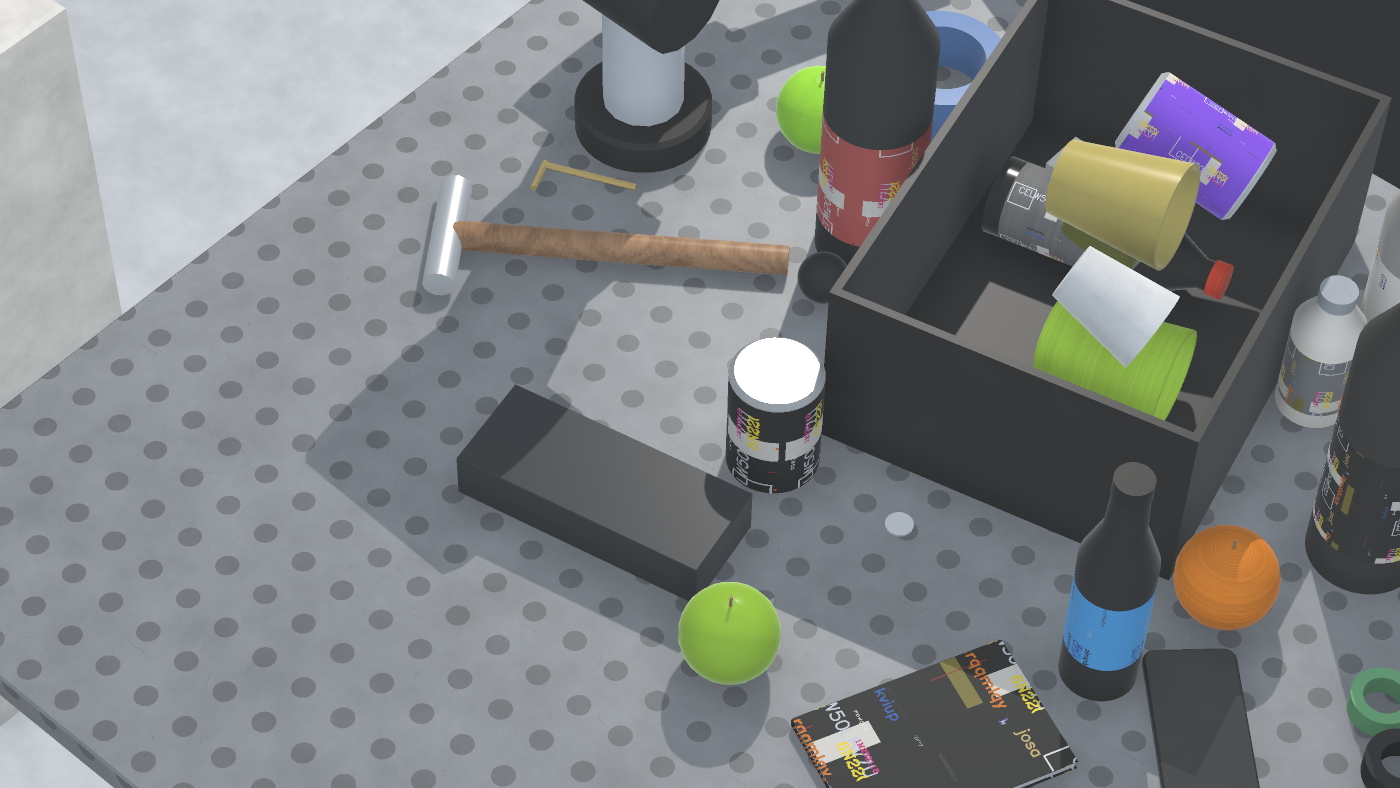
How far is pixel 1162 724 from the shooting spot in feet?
7.907

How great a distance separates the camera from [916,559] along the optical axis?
98.92 inches

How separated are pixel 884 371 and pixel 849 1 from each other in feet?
1.726

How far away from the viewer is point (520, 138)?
2.789 m

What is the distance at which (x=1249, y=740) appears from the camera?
240.3cm

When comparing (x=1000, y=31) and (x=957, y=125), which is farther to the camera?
(x=1000, y=31)

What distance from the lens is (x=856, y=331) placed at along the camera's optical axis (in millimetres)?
2476

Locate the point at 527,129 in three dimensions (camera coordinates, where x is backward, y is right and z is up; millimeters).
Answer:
(-2796, -148, 226)

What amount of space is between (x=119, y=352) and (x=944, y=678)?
722 millimetres

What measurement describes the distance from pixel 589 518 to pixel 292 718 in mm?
269

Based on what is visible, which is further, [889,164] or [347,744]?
[889,164]

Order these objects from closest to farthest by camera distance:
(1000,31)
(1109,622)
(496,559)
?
(1109,622) < (496,559) < (1000,31)

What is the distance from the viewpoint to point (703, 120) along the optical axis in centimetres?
276.0

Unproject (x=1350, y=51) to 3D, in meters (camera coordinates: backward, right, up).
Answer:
(-3.117, 0.620, 0.327)

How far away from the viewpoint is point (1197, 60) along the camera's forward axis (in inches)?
104.86

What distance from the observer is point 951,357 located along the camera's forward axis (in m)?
2.442

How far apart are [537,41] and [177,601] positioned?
2.156ft
